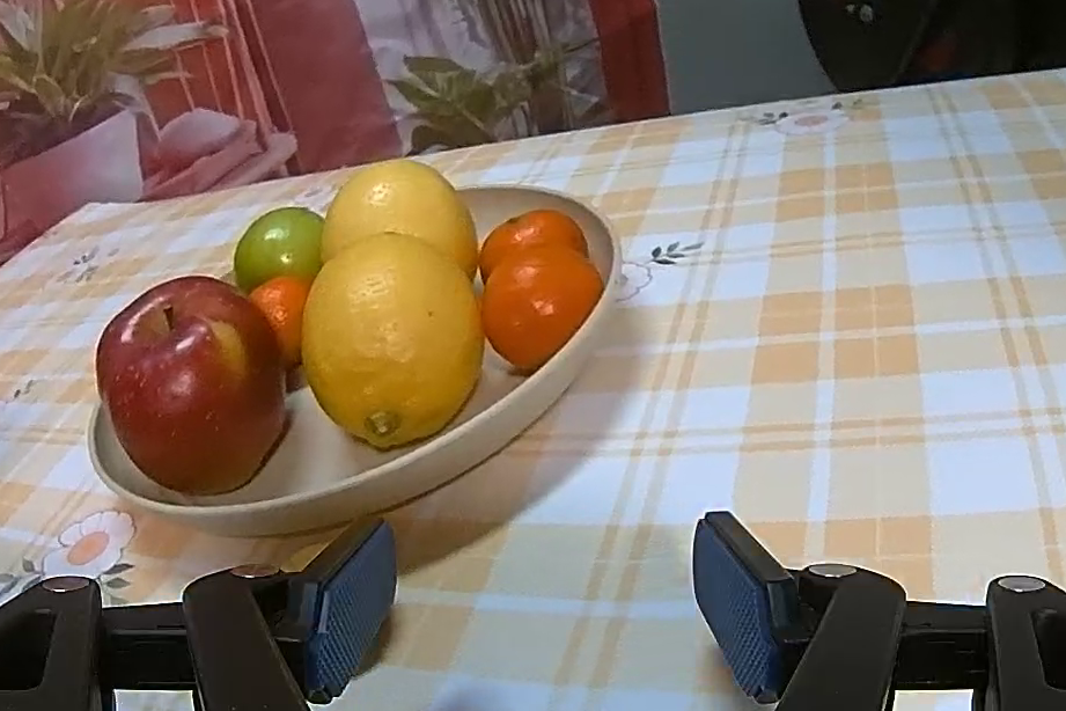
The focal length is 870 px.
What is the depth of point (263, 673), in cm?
7.4
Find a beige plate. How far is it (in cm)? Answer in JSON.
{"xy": [368, 482], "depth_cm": 20.6}
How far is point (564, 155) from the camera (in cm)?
45.0
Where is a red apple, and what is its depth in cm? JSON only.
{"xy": [189, 361], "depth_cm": 23.0}
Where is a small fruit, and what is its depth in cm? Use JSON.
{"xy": [395, 320], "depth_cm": 22.9}
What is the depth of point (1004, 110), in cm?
35.8
